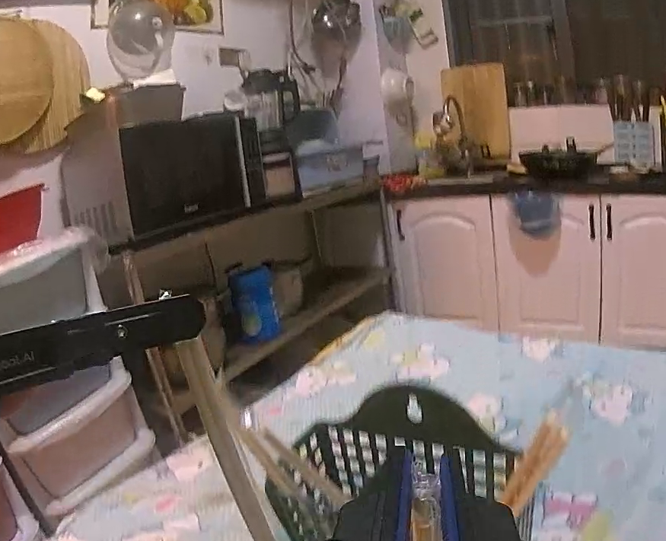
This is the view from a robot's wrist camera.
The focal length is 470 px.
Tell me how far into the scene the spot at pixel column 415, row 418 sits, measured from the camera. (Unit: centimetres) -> Approximately 29.9 centimetres.
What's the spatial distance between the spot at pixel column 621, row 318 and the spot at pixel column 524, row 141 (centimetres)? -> I'd say 96.7 centimetres.
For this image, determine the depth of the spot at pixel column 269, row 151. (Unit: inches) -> It's 53.8 inches away.
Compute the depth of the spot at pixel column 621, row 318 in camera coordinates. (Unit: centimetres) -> Estimated at 148.1 centimetres.
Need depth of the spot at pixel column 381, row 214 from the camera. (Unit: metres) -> Close to 1.875 metres.
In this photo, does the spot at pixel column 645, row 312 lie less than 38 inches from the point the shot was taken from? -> No
